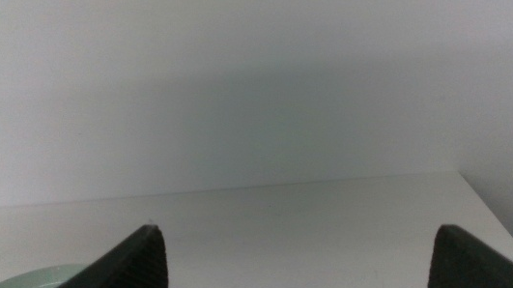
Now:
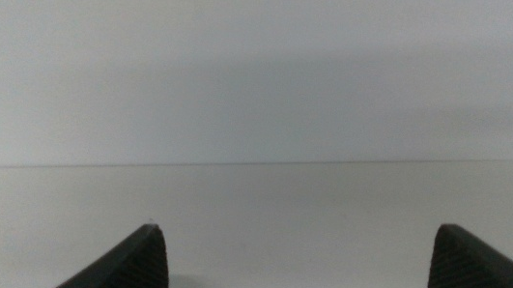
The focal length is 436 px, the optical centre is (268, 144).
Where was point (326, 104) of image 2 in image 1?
[254, 119]
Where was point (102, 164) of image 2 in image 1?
[39, 200]
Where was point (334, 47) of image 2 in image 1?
[258, 62]
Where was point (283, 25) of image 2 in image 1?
[216, 42]
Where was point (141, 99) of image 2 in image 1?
[88, 119]
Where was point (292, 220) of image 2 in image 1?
[222, 221]
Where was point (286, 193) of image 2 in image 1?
[219, 206]
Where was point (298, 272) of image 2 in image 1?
[223, 251]
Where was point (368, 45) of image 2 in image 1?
[285, 60]
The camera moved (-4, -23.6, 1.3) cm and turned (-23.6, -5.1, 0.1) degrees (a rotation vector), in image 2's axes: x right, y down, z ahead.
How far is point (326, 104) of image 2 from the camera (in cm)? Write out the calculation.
Match in image 1: (254, 119)
Lens distortion: small
Without the rotation = (254, 119) rotated by (23.6, 5.1, -0.1) degrees = (294, -77)
Parallax in y = -77 - 104 = -181 px
Pixels from centre = -77 - 144 = -221 px
Depth = (focal length × move down - pixels from centre × move ahead) / parallax = (436 × (-23.6) - (-221) × 1.3) / (-181) = (-10289.6 - (-287.3)) / (-181) = -10002.3 / (-181) = 55.3 cm
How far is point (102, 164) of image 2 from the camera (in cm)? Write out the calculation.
Match in image 1: (39, 200)
Lens distortion: small
Without the rotation = (39, 200) rotated by (23.6, 5.1, -0.1) degrees = (80, 18)
Parallax in y = 18 - 164 = -146 px
Pixels from centre = 18 - 144 = -126 px
Depth = (focal length × move down - pixels from centre × move ahead) / parallax = (436 × (-23.6) - (-126) × 1.3) / (-146) = (-10289.6 - (-163.8)) / (-146) = -10125.8 / (-146) = 69.4 cm
